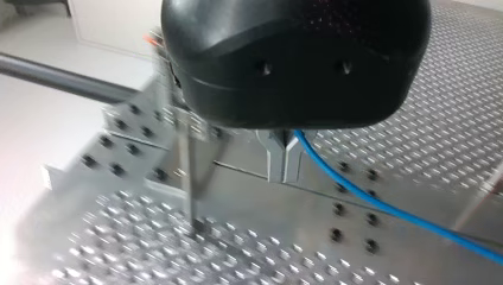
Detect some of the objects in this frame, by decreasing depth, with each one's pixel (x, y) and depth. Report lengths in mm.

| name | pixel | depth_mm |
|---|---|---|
| black tube | [21, 69] | 502 |
| black bolt | [343, 166] | 383 |
| black bolt | [371, 173] | 379 |
| black bolt | [106, 141] | 368 |
| black bolt | [88, 160] | 351 |
| black bolt | [114, 168] | 349 |
| black bolt | [159, 173] | 339 |
| black bolt | [338, 209] | 338 |
| black bolt | [371, 219] | 336 |
| black bolt | [336, 234] | 318 |
| black bolt | [371, 247] | 312 |

